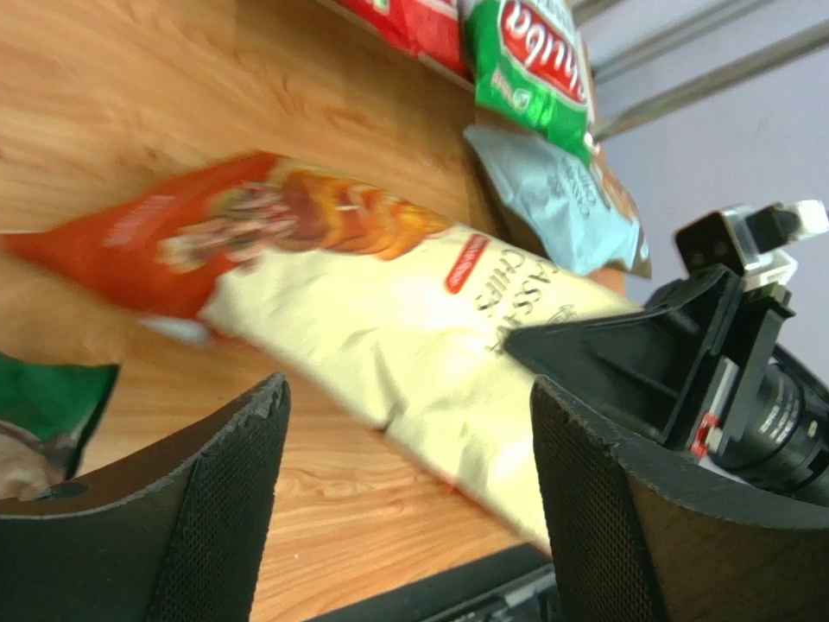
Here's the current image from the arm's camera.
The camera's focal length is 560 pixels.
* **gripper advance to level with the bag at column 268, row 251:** 9.7 centimetres
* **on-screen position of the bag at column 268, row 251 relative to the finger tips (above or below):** Above
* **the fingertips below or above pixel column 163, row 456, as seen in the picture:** Above
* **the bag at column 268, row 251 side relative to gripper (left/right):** Left
